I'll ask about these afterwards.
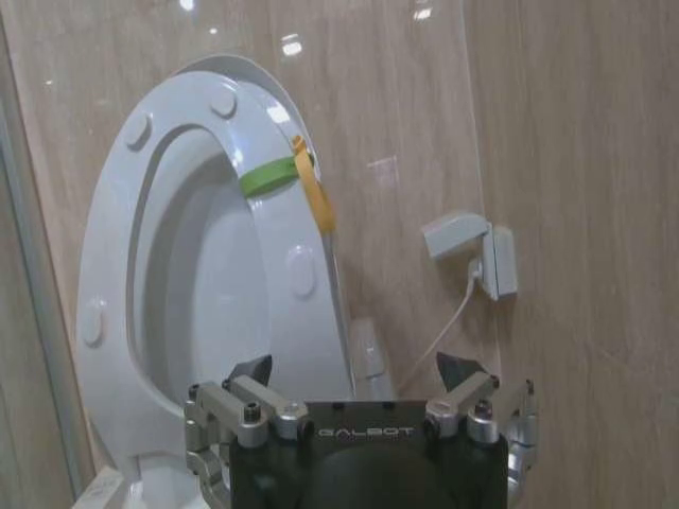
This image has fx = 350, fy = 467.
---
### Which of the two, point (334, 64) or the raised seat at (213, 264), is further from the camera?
point (334, 64)

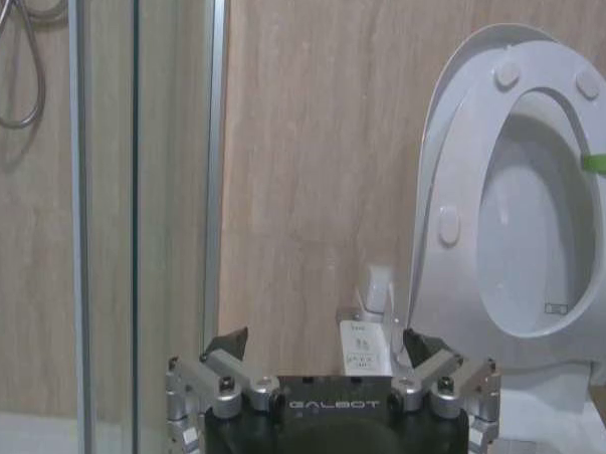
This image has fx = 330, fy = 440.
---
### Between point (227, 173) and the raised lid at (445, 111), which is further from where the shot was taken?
point (227, 173)

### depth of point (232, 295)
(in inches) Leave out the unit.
30.7

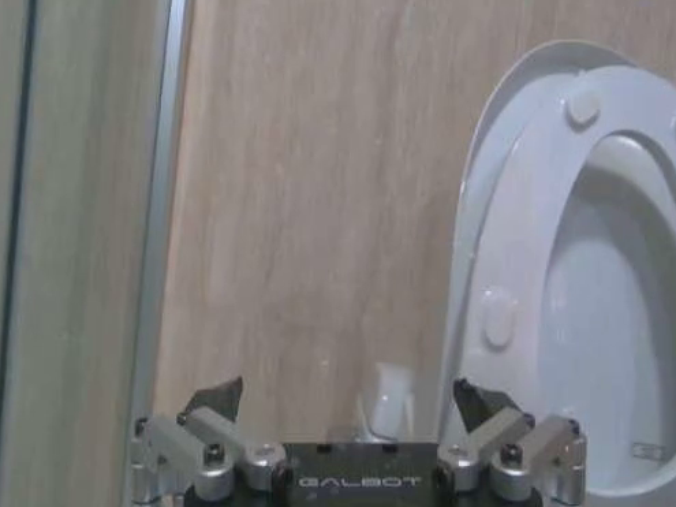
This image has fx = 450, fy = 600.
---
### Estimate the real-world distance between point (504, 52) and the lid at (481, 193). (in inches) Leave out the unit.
15.6

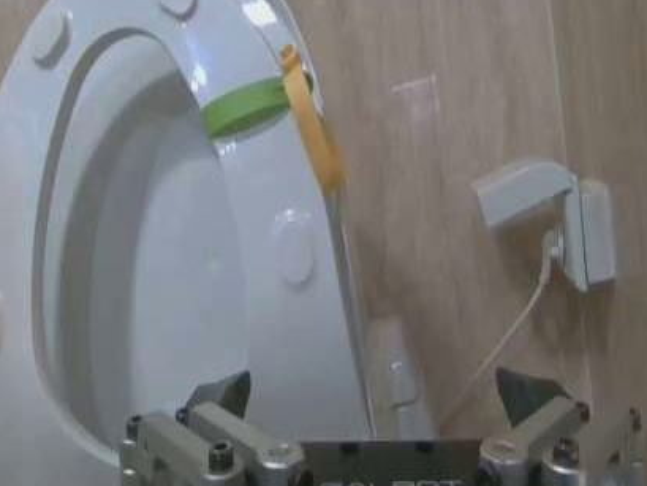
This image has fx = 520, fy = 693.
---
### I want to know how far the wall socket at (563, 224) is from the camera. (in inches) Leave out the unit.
22.6

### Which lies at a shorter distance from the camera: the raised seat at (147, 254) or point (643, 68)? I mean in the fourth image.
point (643, 68)

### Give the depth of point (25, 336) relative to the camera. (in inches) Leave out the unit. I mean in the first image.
28.8

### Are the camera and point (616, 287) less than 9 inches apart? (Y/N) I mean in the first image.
N

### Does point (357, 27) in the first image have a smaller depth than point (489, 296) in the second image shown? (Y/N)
N

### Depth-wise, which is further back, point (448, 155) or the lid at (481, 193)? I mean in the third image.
point (448, 155)

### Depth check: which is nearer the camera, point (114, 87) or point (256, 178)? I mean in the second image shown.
point (114, 87)

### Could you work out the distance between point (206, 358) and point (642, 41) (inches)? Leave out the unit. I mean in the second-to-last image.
33.5

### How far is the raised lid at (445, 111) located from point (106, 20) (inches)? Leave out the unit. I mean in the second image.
18.0

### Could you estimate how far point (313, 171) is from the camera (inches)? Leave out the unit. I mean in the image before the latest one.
27.4

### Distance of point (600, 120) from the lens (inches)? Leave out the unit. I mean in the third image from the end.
19.1

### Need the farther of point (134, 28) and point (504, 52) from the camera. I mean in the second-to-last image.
point (504, 52)

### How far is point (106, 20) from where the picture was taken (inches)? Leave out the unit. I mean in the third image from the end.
14.8

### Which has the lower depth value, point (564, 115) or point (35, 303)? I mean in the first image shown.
point (564, 115)

